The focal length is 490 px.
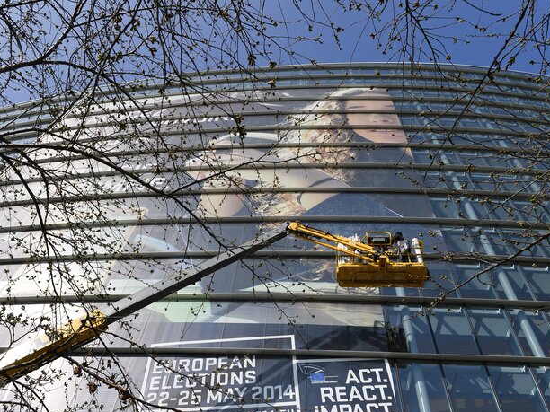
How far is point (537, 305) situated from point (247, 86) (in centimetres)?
1623

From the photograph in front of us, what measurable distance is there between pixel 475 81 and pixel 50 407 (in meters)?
8.68

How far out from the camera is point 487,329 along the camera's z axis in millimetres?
10022

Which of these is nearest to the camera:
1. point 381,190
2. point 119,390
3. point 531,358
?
point 119,390

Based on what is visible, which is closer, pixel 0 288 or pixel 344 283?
pixel 344 283

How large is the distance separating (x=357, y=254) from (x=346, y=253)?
0.82ft

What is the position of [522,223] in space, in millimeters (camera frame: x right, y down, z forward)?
(2949, 216, 5927)

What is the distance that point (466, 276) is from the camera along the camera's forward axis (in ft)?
37.5

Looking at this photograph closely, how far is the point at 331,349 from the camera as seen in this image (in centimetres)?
933

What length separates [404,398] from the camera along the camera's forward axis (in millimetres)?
8428

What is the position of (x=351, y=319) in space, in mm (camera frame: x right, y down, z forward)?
(1579, 2352, 10036)

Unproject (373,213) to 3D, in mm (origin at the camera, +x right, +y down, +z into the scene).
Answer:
(2693, 200, 13453)

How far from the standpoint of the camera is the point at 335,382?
875 centimetres

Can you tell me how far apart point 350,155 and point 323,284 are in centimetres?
608

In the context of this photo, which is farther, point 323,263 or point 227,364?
point 323,263

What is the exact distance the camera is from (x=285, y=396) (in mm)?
8507

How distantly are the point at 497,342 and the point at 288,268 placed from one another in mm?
4680

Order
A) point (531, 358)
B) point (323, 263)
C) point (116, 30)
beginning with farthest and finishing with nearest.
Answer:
1. point (323, 263)
2. point (531, 358)
3. point (116, 30)

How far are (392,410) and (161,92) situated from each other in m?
6.63

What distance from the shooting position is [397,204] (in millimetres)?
13740

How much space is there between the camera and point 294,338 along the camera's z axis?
9.60 m

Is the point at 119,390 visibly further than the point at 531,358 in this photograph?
No

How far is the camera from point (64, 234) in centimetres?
1335
